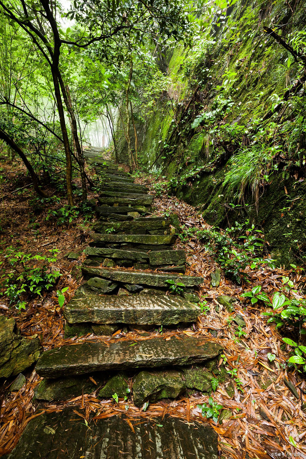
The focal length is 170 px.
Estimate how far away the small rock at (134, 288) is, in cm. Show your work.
Opposite edges: (124, 286), (143, 286)
Real size ≈ 29.8 cm
Size in pixels = 143 - 124 = 19 px
Distance from the camera = focal length * real size / size in pixels = 170 * 29.8 / 19 = 266.6 cm
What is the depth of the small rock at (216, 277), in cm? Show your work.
Opposite edges: (216, 267), (216, 286)
Real size ≈ 31.4 cm
Size in pixels = 286 - 267 = 19 px
Distance from the camera = focal length * real size / size in pixels = 170 * 31.4 / 19 = 280.9 cm
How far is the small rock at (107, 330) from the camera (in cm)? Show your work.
Opposite edges: (91, 328), (120, 327)
Real size ≈ 35.7 cm
Size in pixels = sqrt((120 - 91)^2 + (328 - 327)^2) = 29 px
Distance from the camera = focal length * real size / size in pixels = 170 * 35.7 / 29 = 209.3 cm
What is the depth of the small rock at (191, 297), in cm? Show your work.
Opposite edges: (182, 296), (199, 298)
Real size ≈ 26.1 cm
Size in pixels = sqrt((199 - 182)^2 + (298 - 296)^2) = 17 px
Distance from the camera = focal length * real size / size in pixels = 170 * 26.1 / 17 = 261.0 cm
